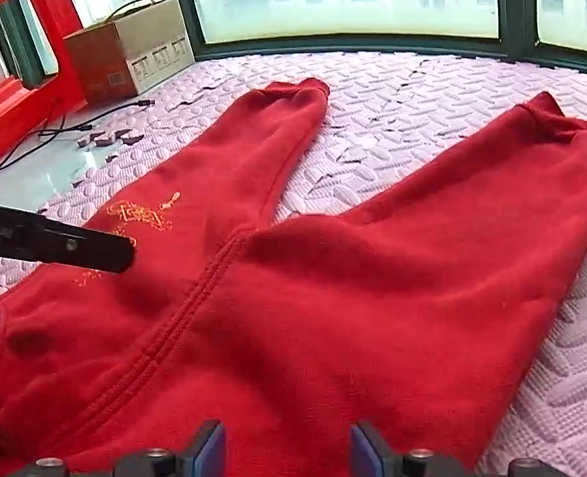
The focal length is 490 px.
more distant: the spot at pixel (503, 108) or the spot at pixel (521, 144) - The spot at pixel (503, 108)
foreground pick, the spot at pixel (198, 223) vs the spot at pixel (48, 93) - The spot at pixel (198, 223)
the spot at pixel (539, 422) depth estimate - 175 millimeters
the spot at pixel (151, 123) z-depth - 601 millimeters
sensor-to-spot at pixel (265, 305) distance - 226 millimeters
3D distance between the spot at pixel (198, 223) and the spot at pixel (539, 422) - 250 millimeters
measured distance the spot at pixel (503, 108) to the spot at pixel (521, 144) - 125 millimeters
range the spot at pixel (151, 123) to the spot at pixel (265, 305) - 449 millimeters
